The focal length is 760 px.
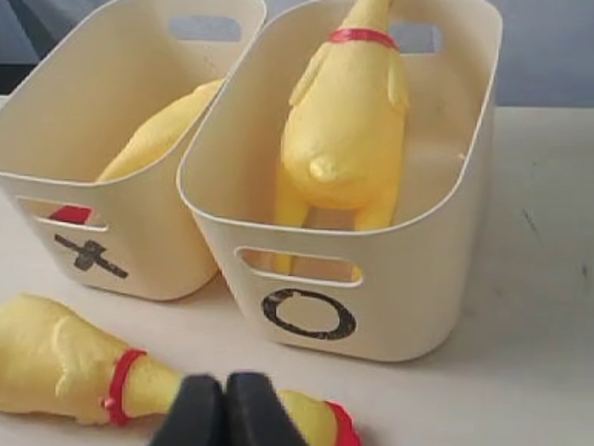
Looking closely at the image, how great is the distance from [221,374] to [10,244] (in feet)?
0.90

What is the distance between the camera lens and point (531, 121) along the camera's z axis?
67.2 centimetres

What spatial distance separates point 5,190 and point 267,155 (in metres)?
0.20

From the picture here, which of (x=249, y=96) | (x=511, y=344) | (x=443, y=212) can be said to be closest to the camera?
(x=443, y=212)

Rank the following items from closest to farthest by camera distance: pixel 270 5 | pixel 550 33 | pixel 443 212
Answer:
pixel 443 212
pixel 550 33
pixel 270 5

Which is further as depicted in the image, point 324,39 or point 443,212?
point 324,39

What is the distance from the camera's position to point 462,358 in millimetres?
519

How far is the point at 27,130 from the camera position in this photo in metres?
0.60

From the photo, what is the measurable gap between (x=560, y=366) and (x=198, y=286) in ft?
0.86

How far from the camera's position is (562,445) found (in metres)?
0.47

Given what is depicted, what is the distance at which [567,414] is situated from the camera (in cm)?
47.9

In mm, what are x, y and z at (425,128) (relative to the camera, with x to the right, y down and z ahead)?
(107, -79, 656)

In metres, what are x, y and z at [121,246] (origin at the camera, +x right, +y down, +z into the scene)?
(-0.127, 0.017, 0.542)

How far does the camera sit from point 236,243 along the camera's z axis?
0.45 meters

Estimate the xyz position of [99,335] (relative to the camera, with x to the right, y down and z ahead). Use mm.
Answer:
(-132, 76, 500)

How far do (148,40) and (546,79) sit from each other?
0.41 m

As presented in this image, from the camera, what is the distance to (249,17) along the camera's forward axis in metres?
0.65

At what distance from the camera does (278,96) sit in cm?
59.9

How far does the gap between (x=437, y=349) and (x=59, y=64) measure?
387 mm

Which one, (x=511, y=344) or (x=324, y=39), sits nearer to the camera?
(x=511, y=344)

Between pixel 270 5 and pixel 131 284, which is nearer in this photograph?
pixel 131 284

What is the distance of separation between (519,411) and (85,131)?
16.57 inches

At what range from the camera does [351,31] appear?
1.803 ft
